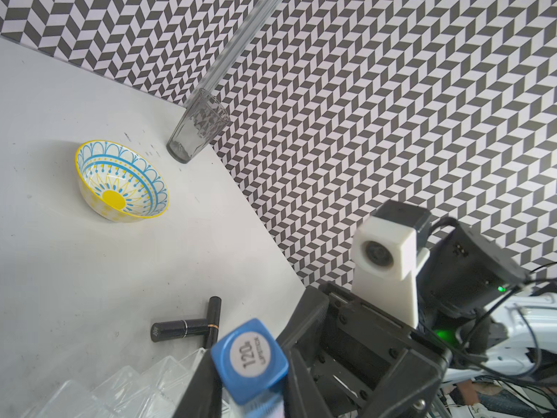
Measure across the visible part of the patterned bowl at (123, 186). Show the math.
True size ≈ 11.6 cm
Edges: (79, 187), (157, 172)
Apparent size = √((157 − 79)² + (187 − 172)²) = 79 px
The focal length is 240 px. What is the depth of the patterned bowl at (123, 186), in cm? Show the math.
Depth = focal length × true size / apparent size = 240 × 11.6 / 79 = 35.2 cm
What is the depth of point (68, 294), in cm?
24.9
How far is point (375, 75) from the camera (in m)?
0.58
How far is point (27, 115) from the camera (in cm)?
33.3
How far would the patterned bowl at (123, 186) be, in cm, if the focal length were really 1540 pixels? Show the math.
Depth = focal length × true size / apparent size = 1540 × 11.6 / 79 = 226.1 cm
